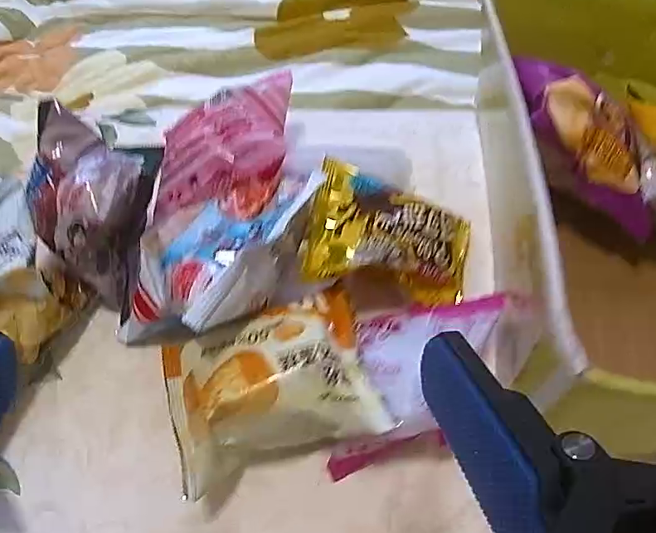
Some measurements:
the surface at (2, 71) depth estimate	30.9 inches.
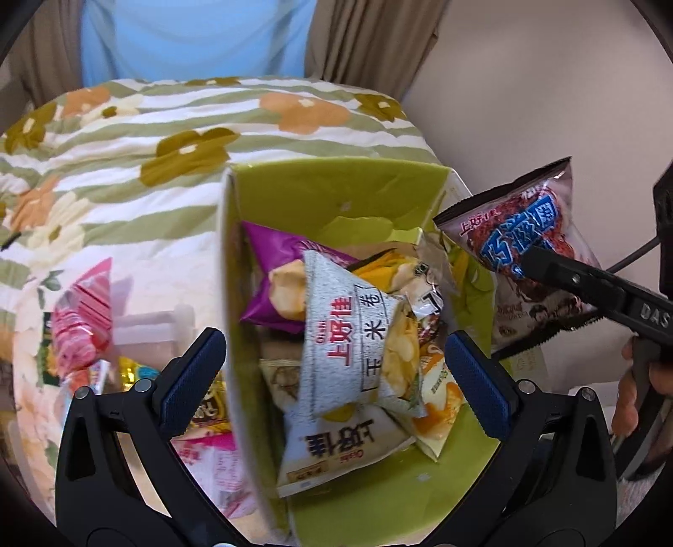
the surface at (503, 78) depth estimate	23.1 inches.
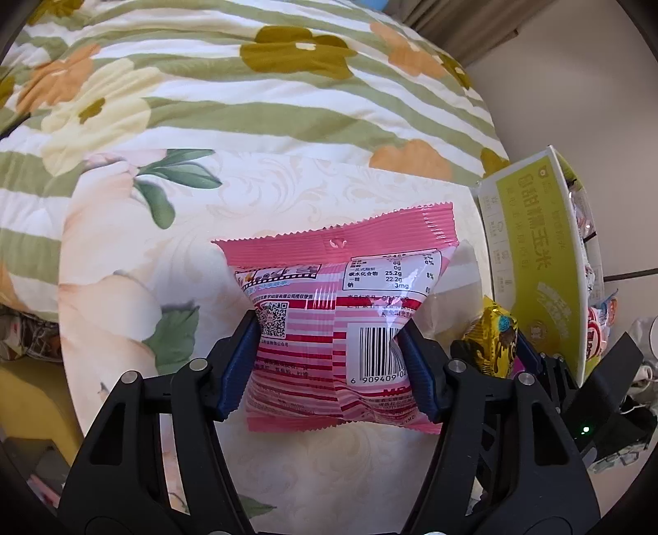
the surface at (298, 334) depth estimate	3.8 inches.
